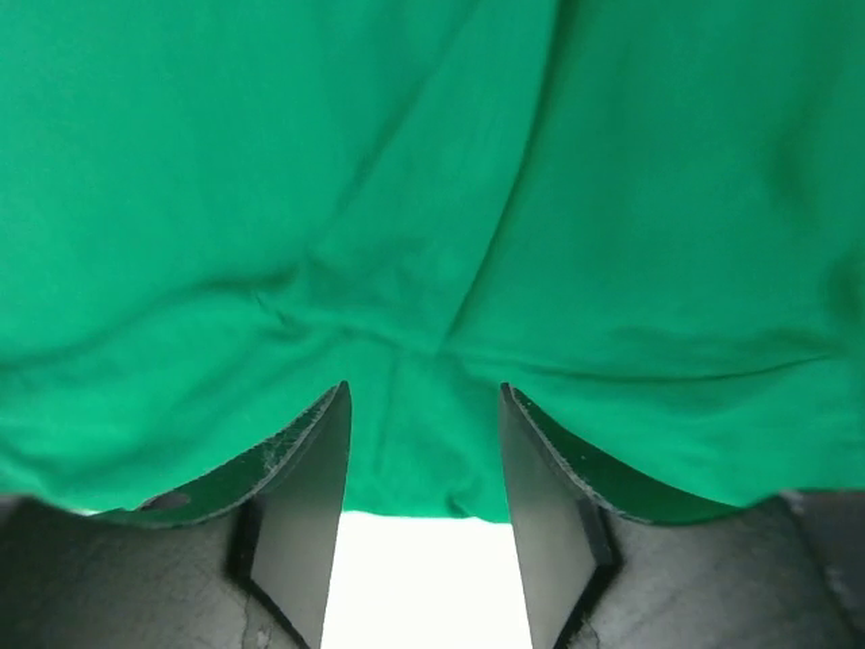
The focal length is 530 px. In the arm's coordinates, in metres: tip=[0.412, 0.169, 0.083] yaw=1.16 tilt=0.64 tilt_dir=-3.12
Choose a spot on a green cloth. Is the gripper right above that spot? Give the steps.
Green cloth: pixel (592, 203)
Going straight down, the gripper lands at: (476, 328)
Error right in the image ≈ 0.042 m
Error up in the image ≈ 0.050 m
Image right, in the arm's axes = (cos(yaw), sin(yaw)) = (cos(1.16), sin(1.16)) = (0.399, 0.917)
Image up, in the arm's axes = (-sin(yaw), cos(yaw)) = (-0.917, 0.399)
Move = error right · image right + error up · image up = 0.042 · (0.399, 0.917) + 0.050 · (-0.917, 0.399) = (-0.029, 0.058) m
Target = tip + move = (0.412, 0.169) + (-0.029, 0.058) = (0.383, 0.227) m
Length of the move = √((-0.029)² + 0.058²) = 0.065 m
Lined up (within 0.02 m)? 0.065 ≥ 0.02, so no
